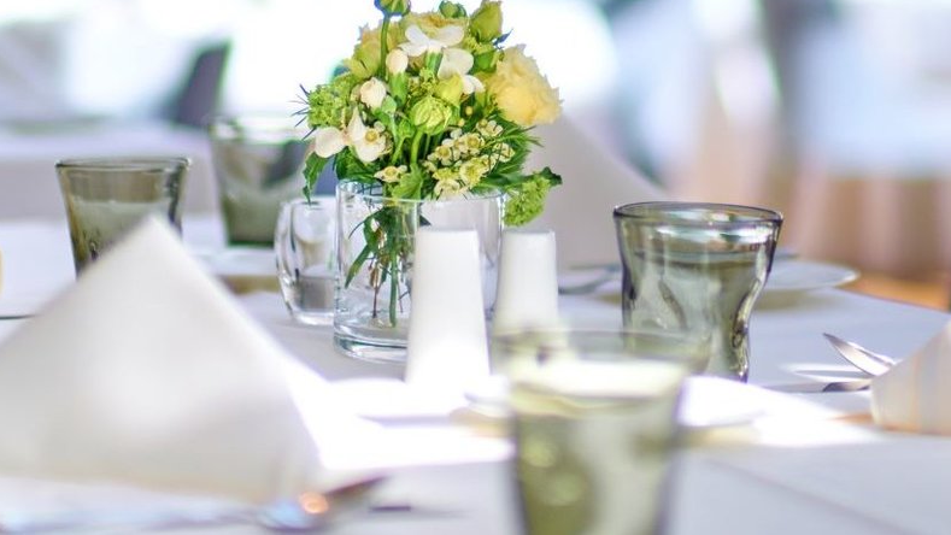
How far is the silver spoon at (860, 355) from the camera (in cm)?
290.6
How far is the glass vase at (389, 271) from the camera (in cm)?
296.1
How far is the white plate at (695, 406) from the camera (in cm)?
273.1
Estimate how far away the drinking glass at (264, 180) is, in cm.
333.5
